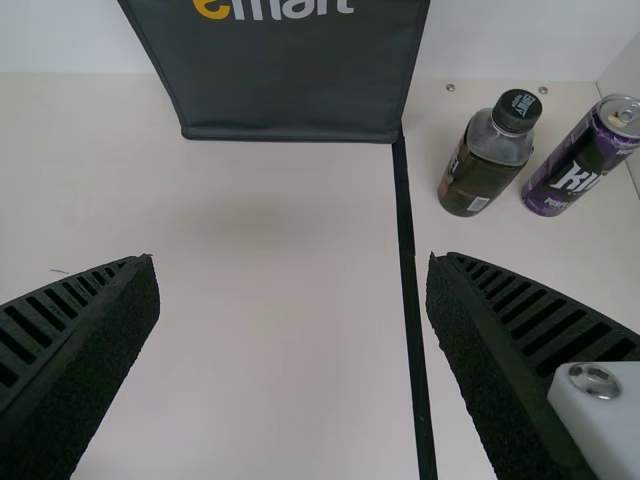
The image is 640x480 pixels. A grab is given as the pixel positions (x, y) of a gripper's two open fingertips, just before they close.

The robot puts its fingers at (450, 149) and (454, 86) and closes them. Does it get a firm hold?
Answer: No

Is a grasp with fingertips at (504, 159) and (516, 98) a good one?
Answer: Yes

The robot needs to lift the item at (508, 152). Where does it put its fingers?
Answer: [[466, 115], [548, 143]]

